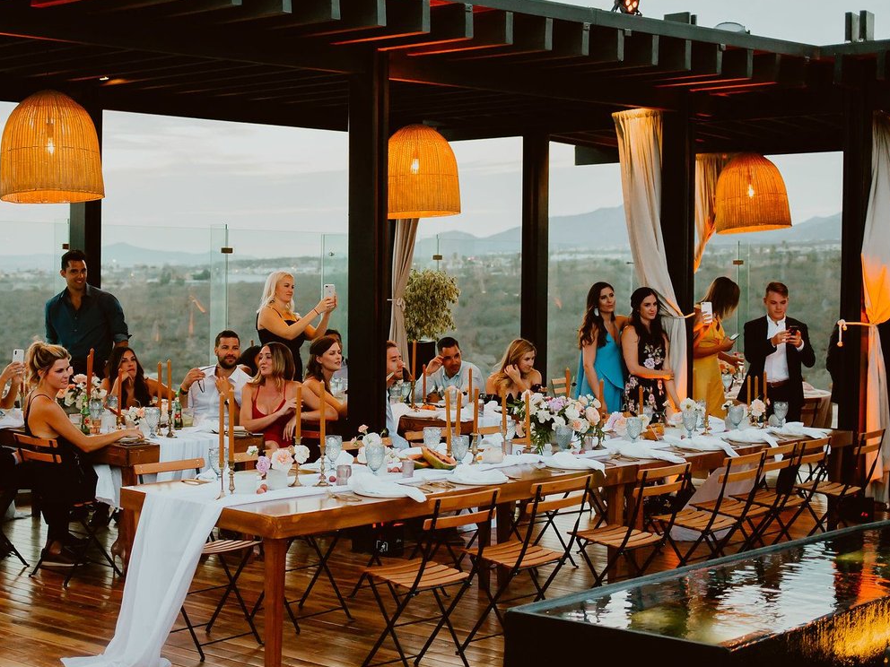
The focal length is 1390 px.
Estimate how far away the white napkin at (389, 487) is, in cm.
629.3
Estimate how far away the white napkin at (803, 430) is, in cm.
930.5
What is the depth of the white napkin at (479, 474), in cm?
670.7
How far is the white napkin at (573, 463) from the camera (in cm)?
735.5
